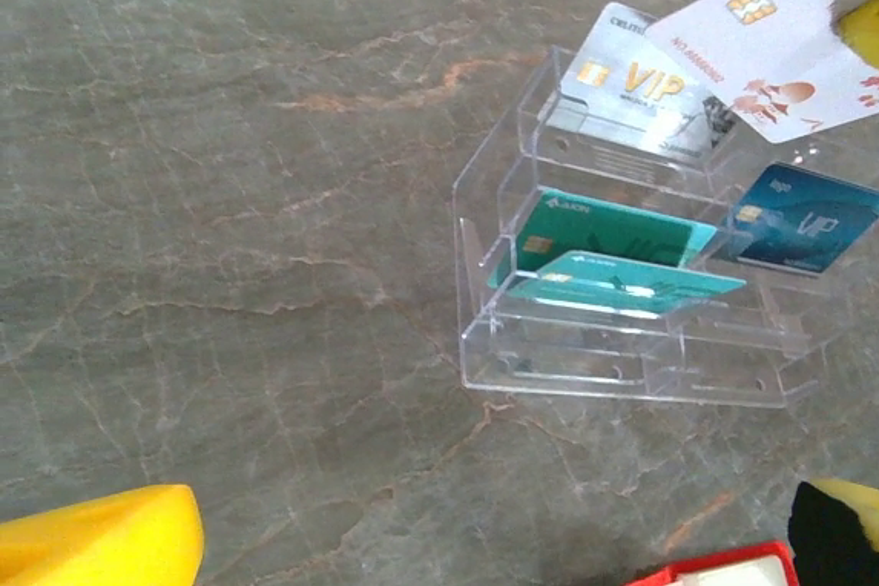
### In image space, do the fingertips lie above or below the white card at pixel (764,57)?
below

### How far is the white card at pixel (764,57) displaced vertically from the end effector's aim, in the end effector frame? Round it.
6 centimeters up

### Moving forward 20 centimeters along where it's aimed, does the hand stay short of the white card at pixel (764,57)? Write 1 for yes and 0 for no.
0

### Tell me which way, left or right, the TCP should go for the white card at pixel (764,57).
right

